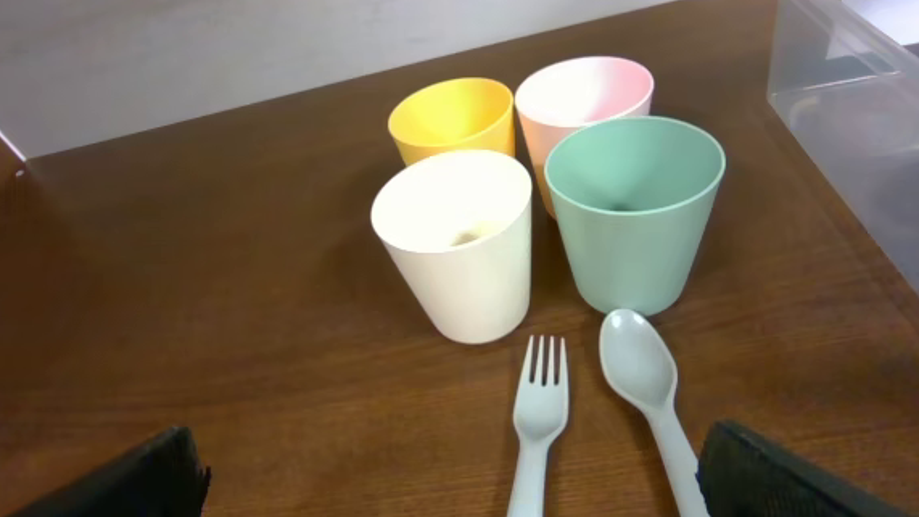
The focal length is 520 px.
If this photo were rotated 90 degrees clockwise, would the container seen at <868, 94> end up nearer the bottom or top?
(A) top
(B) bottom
B
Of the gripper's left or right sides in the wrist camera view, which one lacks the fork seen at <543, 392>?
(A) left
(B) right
A
